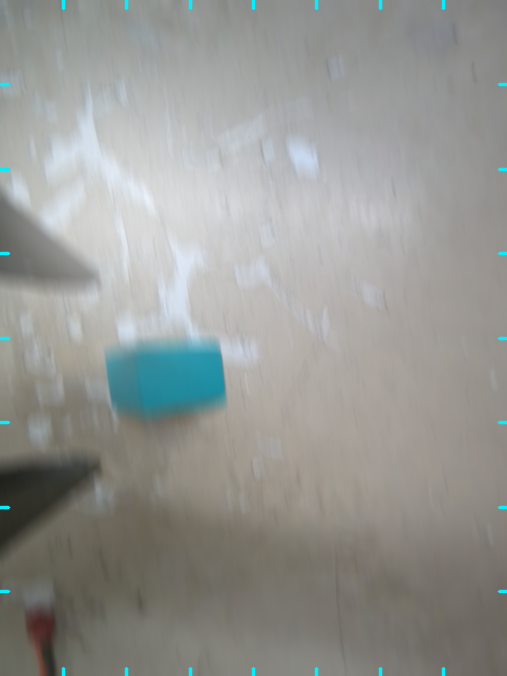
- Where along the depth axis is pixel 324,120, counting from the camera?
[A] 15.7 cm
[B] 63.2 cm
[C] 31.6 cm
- [A]
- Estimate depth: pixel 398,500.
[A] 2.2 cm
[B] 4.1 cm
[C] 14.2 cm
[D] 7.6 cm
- [C]
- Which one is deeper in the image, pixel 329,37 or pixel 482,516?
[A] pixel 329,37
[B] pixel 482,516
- [A]
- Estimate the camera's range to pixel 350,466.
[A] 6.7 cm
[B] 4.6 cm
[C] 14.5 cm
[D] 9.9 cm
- [C]
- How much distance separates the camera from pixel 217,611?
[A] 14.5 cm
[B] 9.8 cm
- [A]
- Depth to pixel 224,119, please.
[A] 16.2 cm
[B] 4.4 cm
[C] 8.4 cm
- [A]
